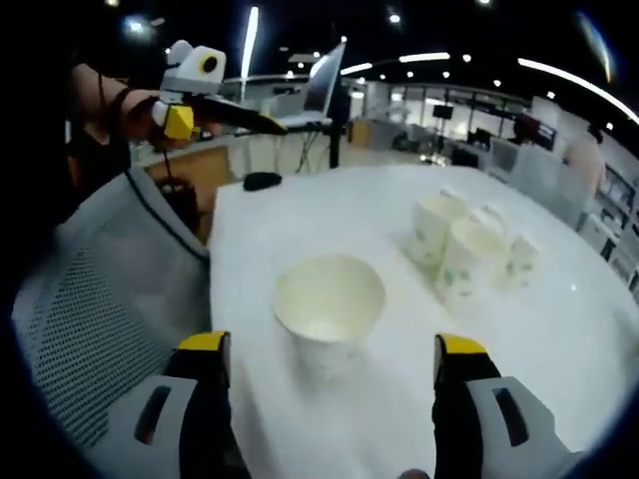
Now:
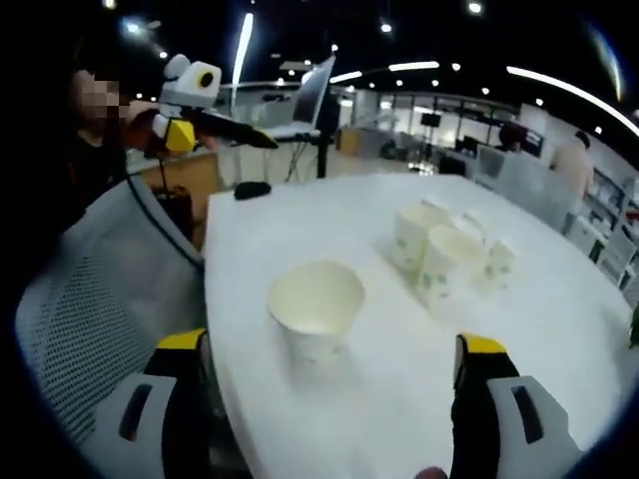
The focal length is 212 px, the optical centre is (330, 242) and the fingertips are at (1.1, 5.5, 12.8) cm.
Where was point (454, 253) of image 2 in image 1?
[477, 247]
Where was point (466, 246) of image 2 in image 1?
[489, 241]
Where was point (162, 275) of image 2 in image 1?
[163, 269]
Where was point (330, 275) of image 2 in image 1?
[343, 269]
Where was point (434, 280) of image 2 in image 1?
[457, 277]
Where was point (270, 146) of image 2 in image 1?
[279, 133]
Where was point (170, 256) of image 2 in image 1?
[172, 250]
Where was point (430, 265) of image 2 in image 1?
[452, 260]
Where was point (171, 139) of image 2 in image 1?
[170, 126]
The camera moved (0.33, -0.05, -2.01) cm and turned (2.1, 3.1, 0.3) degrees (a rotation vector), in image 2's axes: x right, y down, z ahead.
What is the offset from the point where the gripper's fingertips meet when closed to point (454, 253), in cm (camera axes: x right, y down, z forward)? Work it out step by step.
Same point in image 1: (477, 247)
Lens distortion: too large to triangulate
Depth by eye ~ 20.1 cm
Right of the camera ~ 13.5 cm
Down from the camera ~ 1.2 cm
From the fingertips = (right, down, depth) - fingertips = (13.5, 1.2, 20.1) - (1.1, 5.5, 12.8) = (12.4, -4.3, 7.3) cm
Between the fingers? no
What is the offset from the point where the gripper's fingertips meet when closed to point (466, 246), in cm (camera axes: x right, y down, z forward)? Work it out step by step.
Same point in image 1: (489, 241)
Lens distortion: too large to triangulate
Depth by eye ~ 21.3 cm
Right of the camera ~ 16.1 cm
Down from the camera ~ 0.5 cm
From the fingertips = (right, down, depth) - fingertips = (16.1, 0.5, 21.3) - (1.1, 5.5, 12.8) = (15.0, -5.0, 8.5) cm
Between the fingers? no
